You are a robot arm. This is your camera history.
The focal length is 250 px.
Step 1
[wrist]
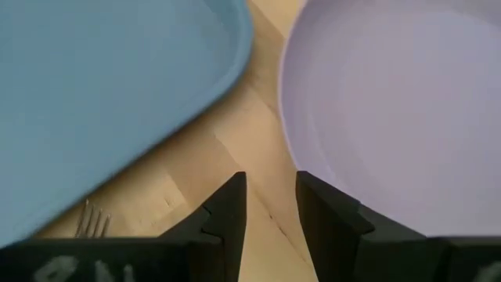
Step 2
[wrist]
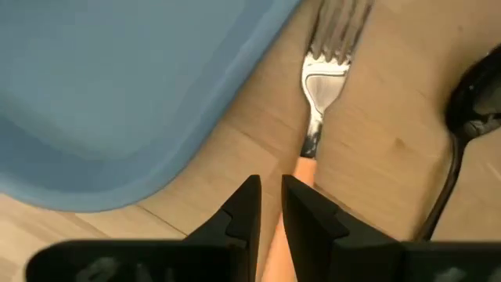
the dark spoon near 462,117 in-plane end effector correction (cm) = right: 9.6, then up: 2.2
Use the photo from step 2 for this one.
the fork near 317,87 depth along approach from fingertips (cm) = 3.5
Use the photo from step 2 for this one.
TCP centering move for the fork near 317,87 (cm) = right: 2.4, then up: 3.6
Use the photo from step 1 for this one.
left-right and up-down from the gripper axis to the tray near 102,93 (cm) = left: 13.6, then up: 1.8
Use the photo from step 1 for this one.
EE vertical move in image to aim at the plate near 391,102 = up
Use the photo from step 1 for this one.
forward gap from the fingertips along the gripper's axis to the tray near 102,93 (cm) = 11.8
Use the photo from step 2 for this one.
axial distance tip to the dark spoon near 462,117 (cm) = 2.6
